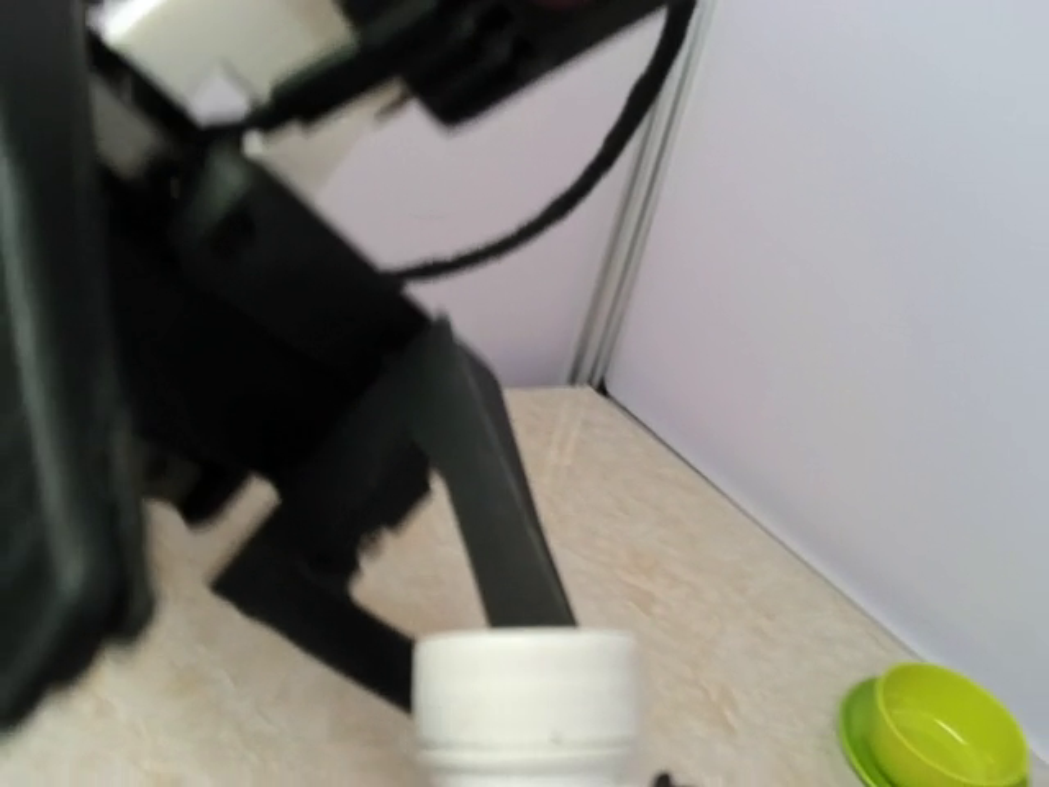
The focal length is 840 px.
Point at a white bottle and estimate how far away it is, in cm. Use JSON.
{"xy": [518, 705], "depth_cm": 7.8}
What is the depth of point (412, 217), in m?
0.810
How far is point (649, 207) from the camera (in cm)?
93.8
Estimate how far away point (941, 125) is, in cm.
64.1
